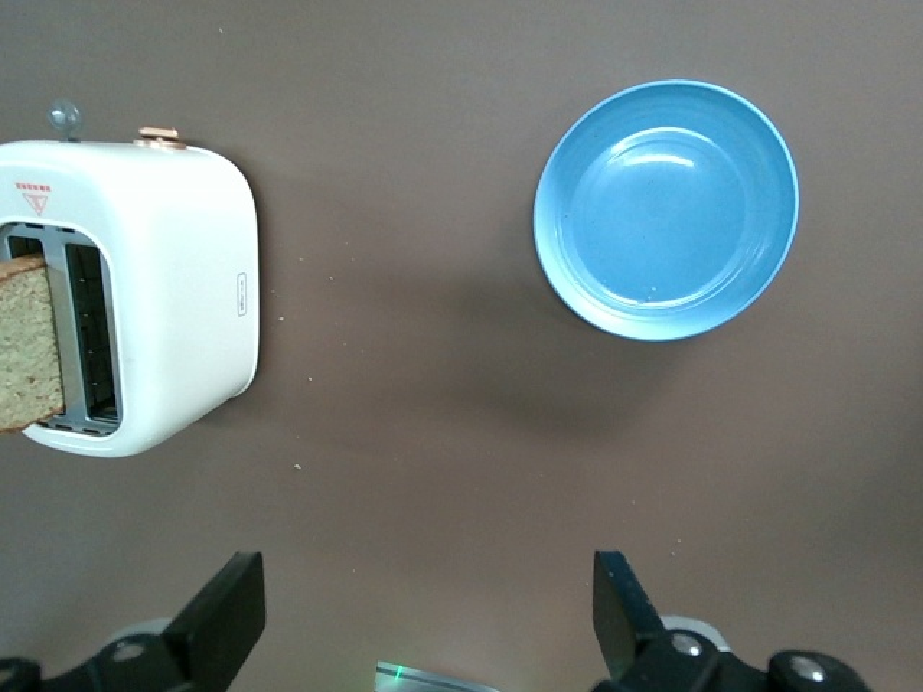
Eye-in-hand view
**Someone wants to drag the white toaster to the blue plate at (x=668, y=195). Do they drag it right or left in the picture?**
right

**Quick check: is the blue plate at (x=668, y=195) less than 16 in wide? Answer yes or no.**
Yes.

